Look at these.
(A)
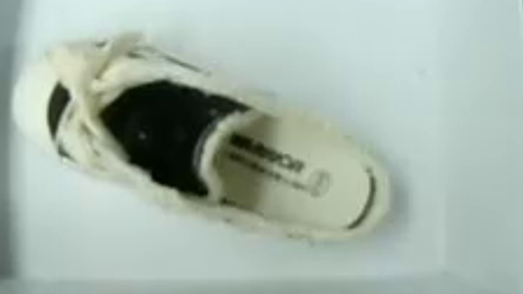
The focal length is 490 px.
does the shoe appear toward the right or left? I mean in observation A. left
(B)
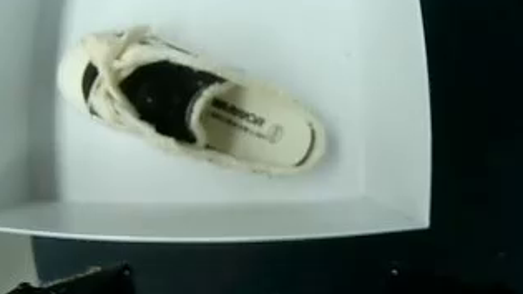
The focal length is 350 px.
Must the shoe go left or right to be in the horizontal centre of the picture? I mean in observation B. right
